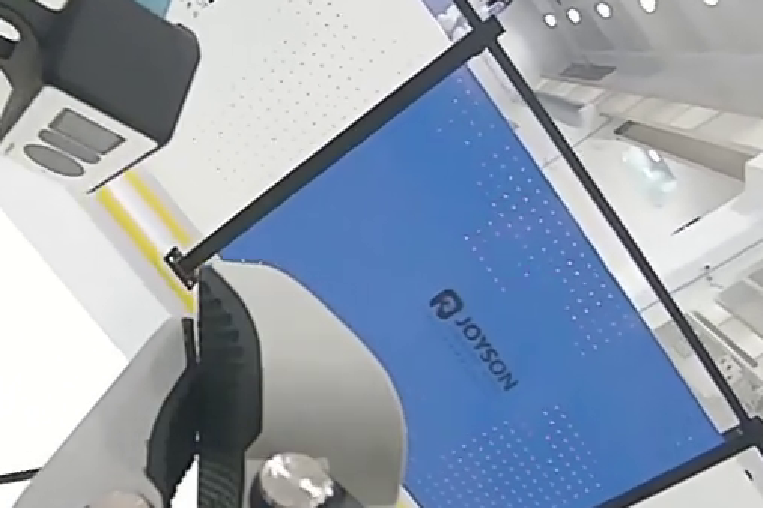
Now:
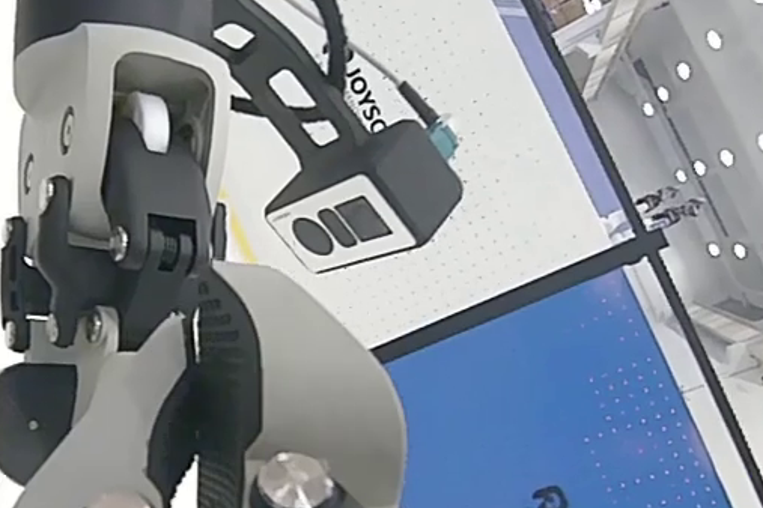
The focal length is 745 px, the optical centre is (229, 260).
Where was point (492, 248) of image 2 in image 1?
[340, 75]
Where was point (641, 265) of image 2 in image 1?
[482, 56]
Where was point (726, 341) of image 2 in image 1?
[577, 106]
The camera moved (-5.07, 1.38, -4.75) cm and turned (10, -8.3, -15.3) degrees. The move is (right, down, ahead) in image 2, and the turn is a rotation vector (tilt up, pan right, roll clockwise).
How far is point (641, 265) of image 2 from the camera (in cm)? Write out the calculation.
Match in image 1: (482, 56)
Lens distortion: too large to triangulate
Estimated depth ≈ 145.5 cm
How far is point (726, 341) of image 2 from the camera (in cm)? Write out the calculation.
Match in image 1: (577, 106)
Lens distortion: too large to triangulate
Estimated depth ≈ 475.6 cm
